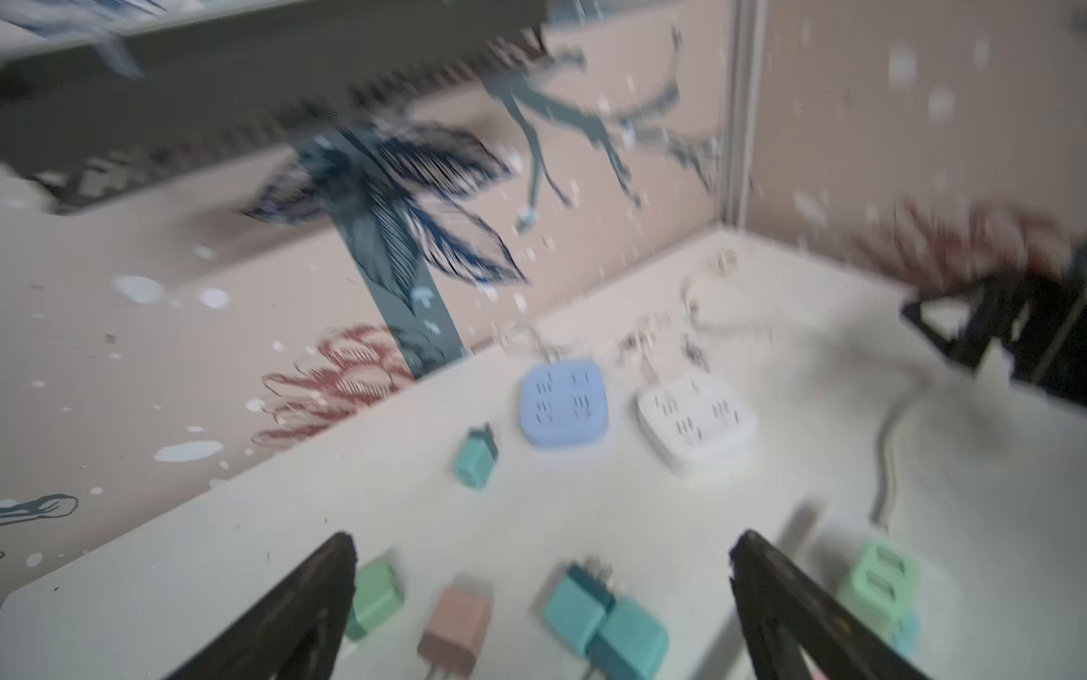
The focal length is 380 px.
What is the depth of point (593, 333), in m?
0.593
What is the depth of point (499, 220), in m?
0.570
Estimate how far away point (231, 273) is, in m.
0.441
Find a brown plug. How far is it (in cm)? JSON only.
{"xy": [456, 632], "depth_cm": 29.5}
